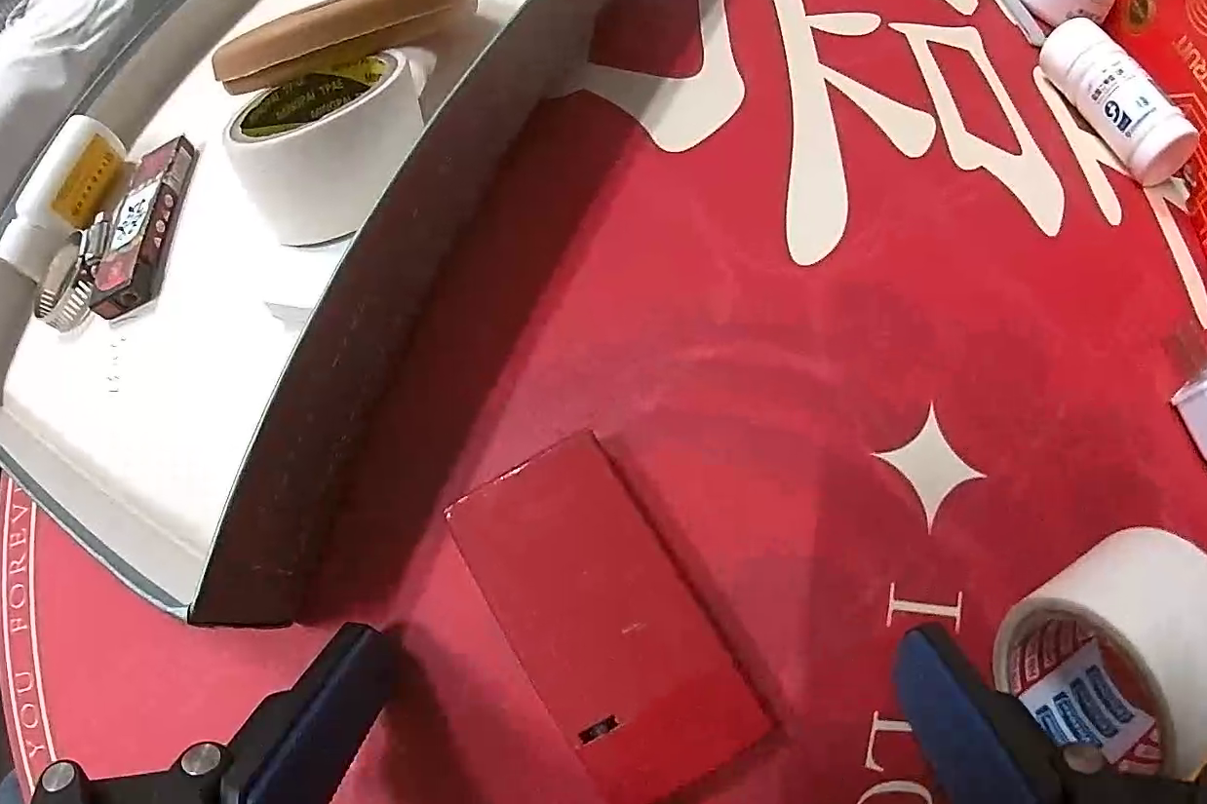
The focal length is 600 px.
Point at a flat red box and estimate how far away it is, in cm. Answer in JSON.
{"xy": [617, 622], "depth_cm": 10.4}
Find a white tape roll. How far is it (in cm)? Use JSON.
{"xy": [1133, 622], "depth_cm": 6.7}
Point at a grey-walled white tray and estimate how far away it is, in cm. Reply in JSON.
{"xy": [169, 417], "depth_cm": 12.2}
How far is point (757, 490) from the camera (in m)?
0.122
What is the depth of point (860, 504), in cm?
12.1
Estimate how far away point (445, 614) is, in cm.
11.4
